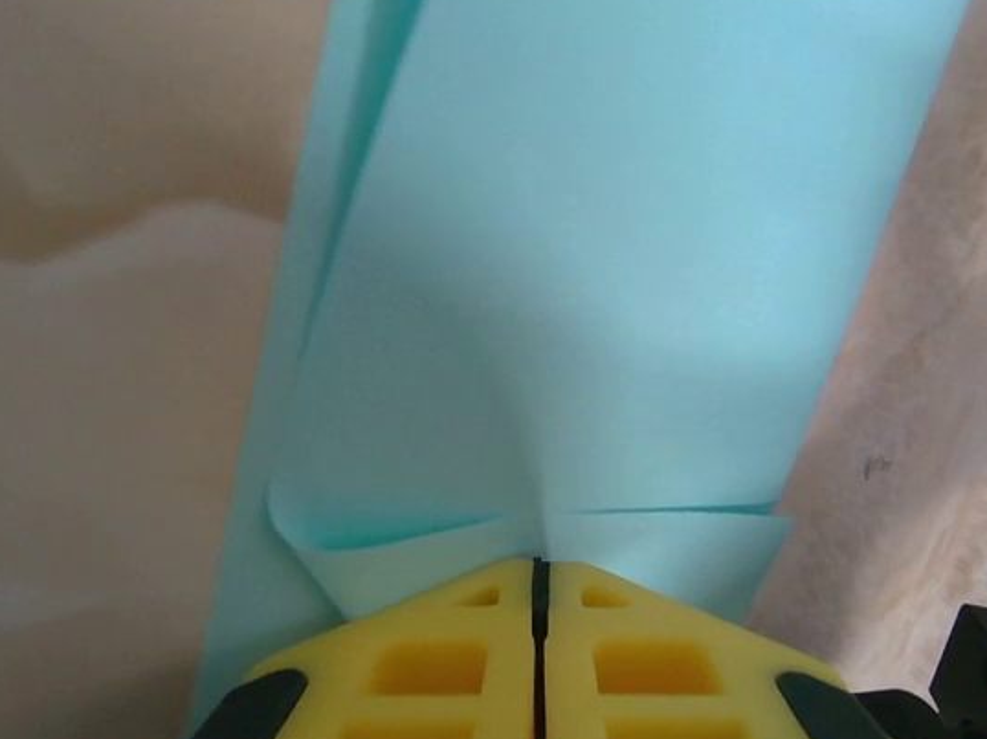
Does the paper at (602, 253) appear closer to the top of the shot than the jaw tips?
yes
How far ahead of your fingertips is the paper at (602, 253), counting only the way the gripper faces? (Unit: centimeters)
1.0 cm
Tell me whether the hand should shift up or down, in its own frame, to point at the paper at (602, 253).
up
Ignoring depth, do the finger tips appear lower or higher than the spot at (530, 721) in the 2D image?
higher
